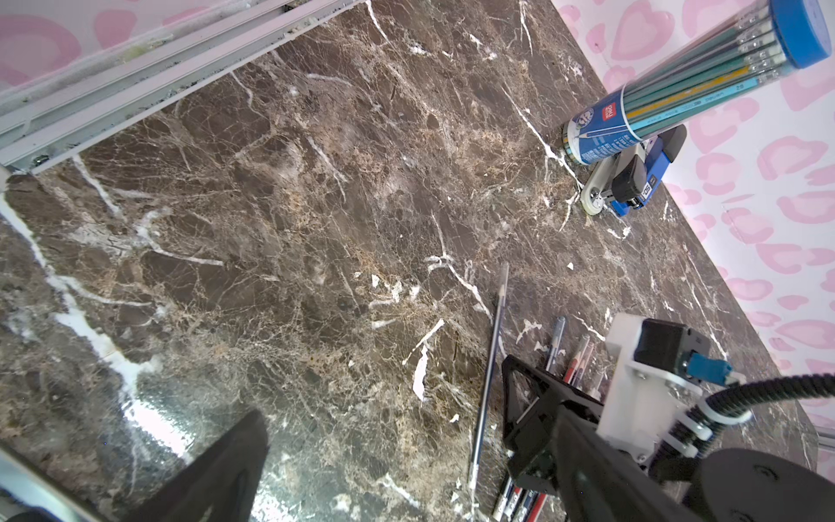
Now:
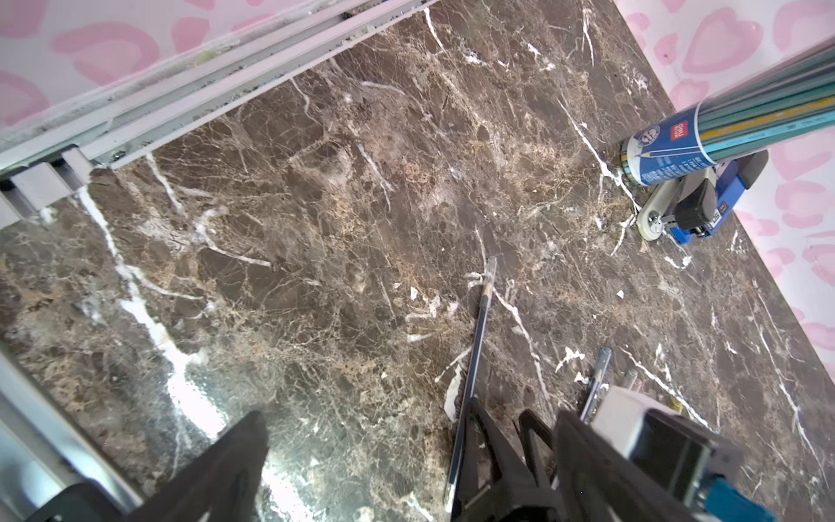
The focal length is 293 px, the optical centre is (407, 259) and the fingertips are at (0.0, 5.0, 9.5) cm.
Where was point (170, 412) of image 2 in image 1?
[123, 426]
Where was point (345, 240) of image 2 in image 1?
[301, 234]
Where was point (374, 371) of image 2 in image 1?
[340, 360]
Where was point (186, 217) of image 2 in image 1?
[125, 221]
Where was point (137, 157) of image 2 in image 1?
[62, 160]
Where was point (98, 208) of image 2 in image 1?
[20, 217]
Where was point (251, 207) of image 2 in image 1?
[198, 206]
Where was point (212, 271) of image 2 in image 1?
[159, 274]
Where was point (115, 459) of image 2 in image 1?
[63, 483]
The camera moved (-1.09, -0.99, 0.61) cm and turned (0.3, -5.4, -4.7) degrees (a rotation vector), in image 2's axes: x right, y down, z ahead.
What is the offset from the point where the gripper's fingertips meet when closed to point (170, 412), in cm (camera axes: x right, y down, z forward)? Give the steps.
Match in image 1: (123, 426)
Lens distortion: small
Without the rotation = (123, 426) rotated by (-0.3, 5.4, 4.7) degrees = (160, 393)
Parallax in y = 393 - 412 = -19 px
Pixels from centre = 393 - 259 = 134 px
Depth = (focal length * move down - pixels from centre * move ahead) / parallax = (293 * (-0.99) - 134 * 0.61) / (-19) = (-290.07 - 81.74) / (-19) = -371.81 / (-19) = 19.6 cm
Right of the camera: about -15.9 cm
Down from the camera: about 9.6 cm
From the fingertips = (right, down, depth) - fingertips = (-15.9, 9.6, 19.6) - (0.0, 5.0, 9.5) = (-15.9, 4.6, 10.1) cm
Would the fingertips close on that exact spot? no
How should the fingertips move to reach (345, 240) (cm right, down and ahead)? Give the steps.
Match in image 1: (301, 234)
Lens distortion: small
Without the rotation = (301, 234) rotated by (-0.3, 5.4, 4.7) degrees = (334, 229)
Parallax in x = 334 - 345 = -11 px
Pixels from centre = 334 - 407 = -73 px
Depth = (focal length * move right - pixels from centre * move ahead) / parallax = (293 * (-1.09) - (-73) * 0.61) / (-11) = (-319.37 - (-44.53)) / (-11) = -274.84 / (-11) = 25.0 cm
Right of the camera = (x - centre x) * depth / focal length = (345 - 407) * 25.0 / 293 = -5.3 cm
Down from the camera = (y - centre y) * depth / focal length = (240 - 259) * 25.0 / 293 = -1.6 cm
From the fingertips = (right, down, depth) - fingertips = (-5.3, -1.6, 25.0) - (0.0, 5.0, 9.5) = (-5.3, -6.6, 15.5) cm
Would the fingertips close on that exact spot? no
